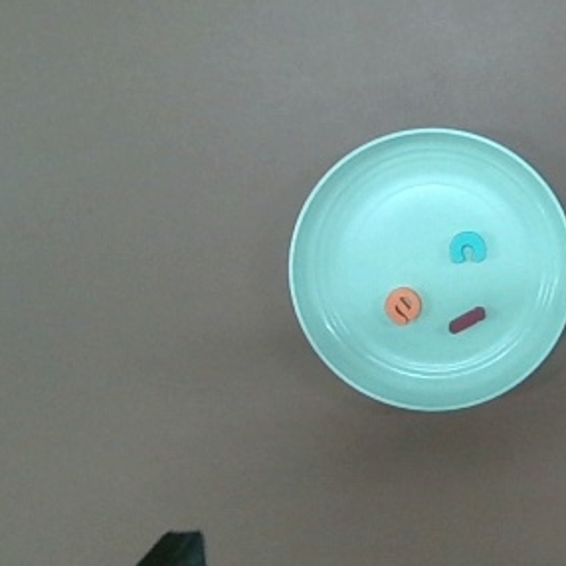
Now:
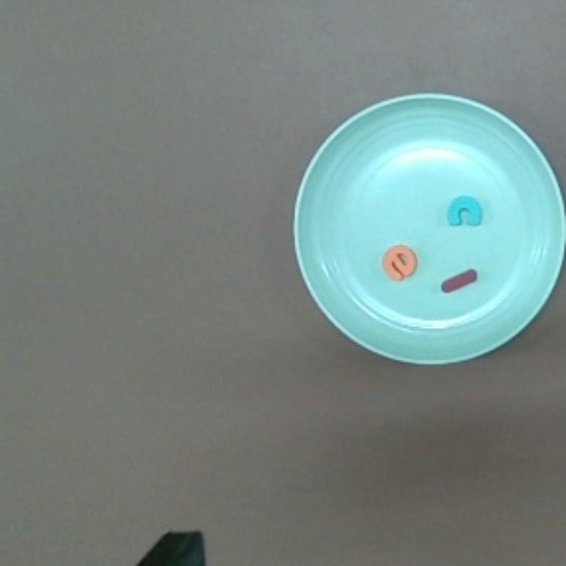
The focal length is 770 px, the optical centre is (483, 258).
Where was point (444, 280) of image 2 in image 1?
[451, 320]
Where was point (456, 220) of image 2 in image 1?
[459, 257]
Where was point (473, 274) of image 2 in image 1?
[482, 311]
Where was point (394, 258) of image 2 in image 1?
[397, 301]
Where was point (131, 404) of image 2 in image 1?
[131, 474]
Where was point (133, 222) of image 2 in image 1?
[117, 284]
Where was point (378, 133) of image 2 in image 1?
[371, 172]
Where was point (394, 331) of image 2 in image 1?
[403, 378]
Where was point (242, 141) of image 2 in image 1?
[227, 190]
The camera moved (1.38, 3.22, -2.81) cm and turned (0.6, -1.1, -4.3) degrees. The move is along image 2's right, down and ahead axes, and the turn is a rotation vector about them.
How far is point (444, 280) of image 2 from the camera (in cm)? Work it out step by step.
In image 1: (451, 320)
Lens distortion: small
With the camera's turn undone = (451, 320) rotated by (-0.6, 1.1, 4.3) degrees = (461, 326)
Shift in y = 326 − 280 = 46 px
Pixels from centre = 326 − 258 = 68 px
Depth = (focal length × move down − pixels from centre × move ahead) / shift = (770 × 3.22 − 68 × (-2.81)) / 46 = (2479.4 − (-191.08)) / 46 = 2670.48 / 46 = 58.1 cm
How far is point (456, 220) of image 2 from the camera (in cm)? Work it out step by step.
In image 1: (459, 257)
Lens distortion: small
With the camera's turn undone = (459, 257) rotated by (-0.6, 1.1, 4.3) degrees = (474, 264)
Shift in y = 264 − 220 = 44 px
Pixels from centre = 264 − 258 = 6 px
Depth = (focal length × move down − pixels from centre × move ahead) / shift = (770 × 3.22 − 6 × (-2.81)) / 44 = (2479.4 − (-16.86)) / 44 = 2496.26 / 44 = 56.7 cm
